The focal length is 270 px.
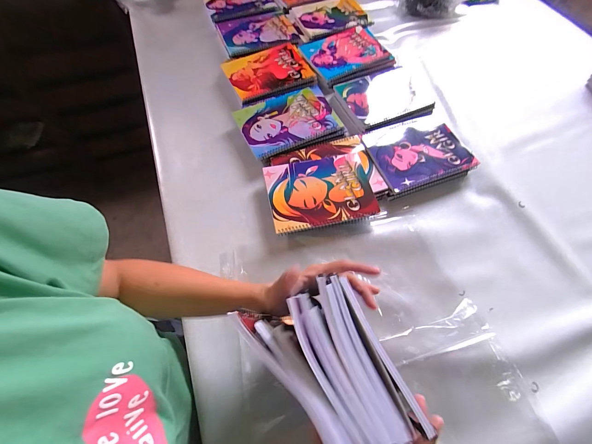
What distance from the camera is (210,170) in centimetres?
58.3

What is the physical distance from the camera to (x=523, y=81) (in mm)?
871

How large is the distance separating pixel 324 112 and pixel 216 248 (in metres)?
0.380

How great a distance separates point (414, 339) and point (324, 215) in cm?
24.8

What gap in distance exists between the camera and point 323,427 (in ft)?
0.731

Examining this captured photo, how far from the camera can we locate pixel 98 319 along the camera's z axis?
214 millimetres

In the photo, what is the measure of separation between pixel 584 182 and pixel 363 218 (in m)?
0.481

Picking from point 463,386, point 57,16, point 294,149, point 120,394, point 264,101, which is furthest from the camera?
point 57,16

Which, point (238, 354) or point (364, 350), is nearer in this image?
point (364, 350)

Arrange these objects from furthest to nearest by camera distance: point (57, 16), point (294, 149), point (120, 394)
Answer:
point (57, 16)
point (294, 149)
point (120, 394)

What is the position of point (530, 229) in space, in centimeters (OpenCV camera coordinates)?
(44.2, 1.3, 51.8)

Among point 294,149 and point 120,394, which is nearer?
point 120,394

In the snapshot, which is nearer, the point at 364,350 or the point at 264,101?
the point at 364,350

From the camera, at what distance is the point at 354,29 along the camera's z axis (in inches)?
29.45

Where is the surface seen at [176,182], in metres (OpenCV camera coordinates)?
(-0.247, -0.082, 0.566)

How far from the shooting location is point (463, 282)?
474mm

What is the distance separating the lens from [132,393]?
0.701ft

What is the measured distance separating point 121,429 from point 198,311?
0.503ft

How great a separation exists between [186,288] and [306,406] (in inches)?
7.64

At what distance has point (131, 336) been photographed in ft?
0.760

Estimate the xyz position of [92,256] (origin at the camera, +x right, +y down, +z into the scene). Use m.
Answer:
(-0.196, 0.033, 0.263)

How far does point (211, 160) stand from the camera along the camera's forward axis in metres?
0.595

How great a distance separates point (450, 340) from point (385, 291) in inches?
4.68
